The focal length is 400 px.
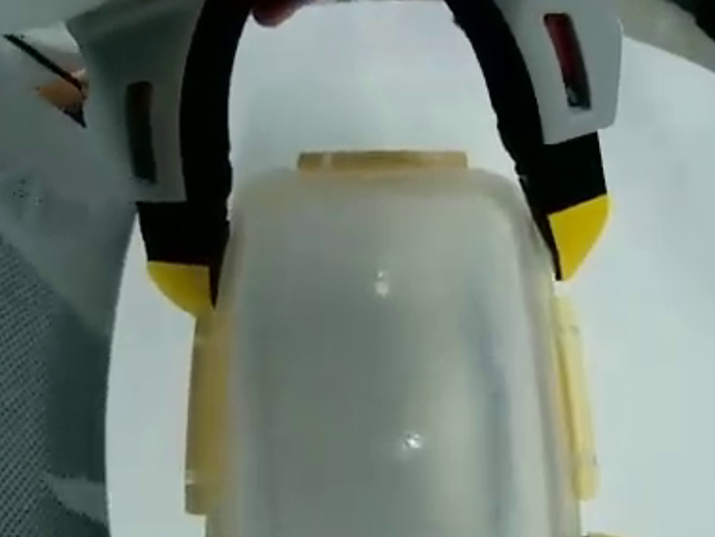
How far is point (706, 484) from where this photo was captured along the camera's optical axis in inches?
5.32

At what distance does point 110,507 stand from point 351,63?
0.344 m

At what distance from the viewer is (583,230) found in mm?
107

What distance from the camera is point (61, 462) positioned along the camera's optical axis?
156 millimetres

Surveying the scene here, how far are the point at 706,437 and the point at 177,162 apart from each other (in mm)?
273

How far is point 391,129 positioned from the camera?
0.256 m

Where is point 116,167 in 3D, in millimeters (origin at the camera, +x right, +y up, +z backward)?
(-62, 29, -89)

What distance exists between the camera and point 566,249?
0.112 metres

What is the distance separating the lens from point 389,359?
12.8 centimetres

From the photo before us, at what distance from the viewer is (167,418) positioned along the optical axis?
17.2cm

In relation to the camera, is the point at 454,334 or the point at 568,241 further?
the point at 454,334

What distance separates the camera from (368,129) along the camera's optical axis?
0.842 ft

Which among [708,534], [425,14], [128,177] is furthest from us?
[425,14]

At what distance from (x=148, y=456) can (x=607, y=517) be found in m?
0.228

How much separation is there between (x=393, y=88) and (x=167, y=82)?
0.236m

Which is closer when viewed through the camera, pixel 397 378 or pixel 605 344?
pixel 397 378

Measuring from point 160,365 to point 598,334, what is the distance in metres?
0.229

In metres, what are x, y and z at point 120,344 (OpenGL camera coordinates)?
(-0.132, -0.035, -0.193)

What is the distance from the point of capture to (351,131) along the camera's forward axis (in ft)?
0.842

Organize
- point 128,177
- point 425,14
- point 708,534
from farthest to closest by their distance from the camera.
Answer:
1. point 425,14
2. point 708,534
3. point 128,177

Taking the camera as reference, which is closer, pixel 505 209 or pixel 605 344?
pixel 505 209

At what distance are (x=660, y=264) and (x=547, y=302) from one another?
0.468ft

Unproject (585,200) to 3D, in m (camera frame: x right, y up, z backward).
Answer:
(0.063, 0.022, -0.100)
